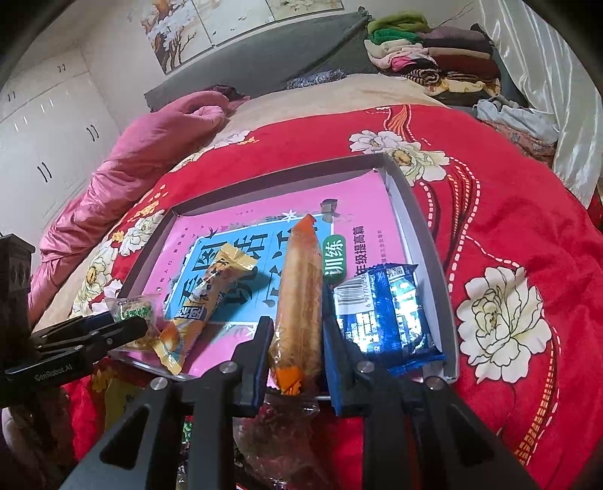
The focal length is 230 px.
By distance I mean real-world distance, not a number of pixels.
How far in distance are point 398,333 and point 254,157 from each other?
0.402 m

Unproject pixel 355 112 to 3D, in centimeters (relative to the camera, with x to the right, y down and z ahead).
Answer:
(13.0, -35.2, 44.5)

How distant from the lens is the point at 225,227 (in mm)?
262

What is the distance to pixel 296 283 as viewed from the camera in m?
0.104

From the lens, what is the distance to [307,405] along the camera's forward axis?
9.1 cm

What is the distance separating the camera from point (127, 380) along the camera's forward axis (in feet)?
0.511

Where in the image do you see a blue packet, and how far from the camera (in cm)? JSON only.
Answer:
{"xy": [388, 313], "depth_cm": 11.5}

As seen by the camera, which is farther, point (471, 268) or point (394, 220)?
point (394, 220)

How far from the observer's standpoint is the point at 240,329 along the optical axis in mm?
166

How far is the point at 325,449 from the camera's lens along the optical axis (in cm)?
9.7

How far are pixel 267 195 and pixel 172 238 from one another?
14.4 centimetres

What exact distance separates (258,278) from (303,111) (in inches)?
25.53

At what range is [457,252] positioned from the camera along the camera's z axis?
0.148m

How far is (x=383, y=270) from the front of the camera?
5.19 inches

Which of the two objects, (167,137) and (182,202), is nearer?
(182,202)

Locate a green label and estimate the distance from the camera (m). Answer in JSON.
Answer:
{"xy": [132, 311], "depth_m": 0.169}

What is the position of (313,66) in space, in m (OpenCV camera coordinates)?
(0.110, -1.527, 1.302)

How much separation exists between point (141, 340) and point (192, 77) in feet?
7.534

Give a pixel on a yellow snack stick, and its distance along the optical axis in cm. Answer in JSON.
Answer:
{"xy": [207, 294], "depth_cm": 16.4}

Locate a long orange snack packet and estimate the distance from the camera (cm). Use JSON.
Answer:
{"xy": [300, 287], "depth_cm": 10.3}

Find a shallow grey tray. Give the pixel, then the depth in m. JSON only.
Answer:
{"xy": [426, 241], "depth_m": 0.138}

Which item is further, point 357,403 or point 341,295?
point 341,295
